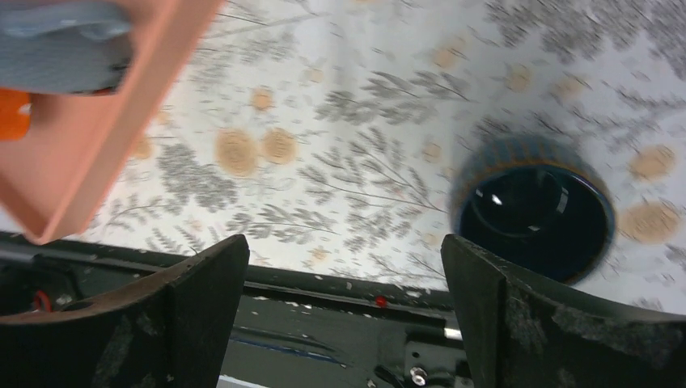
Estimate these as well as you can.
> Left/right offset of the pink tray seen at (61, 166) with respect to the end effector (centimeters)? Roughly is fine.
29 to the left
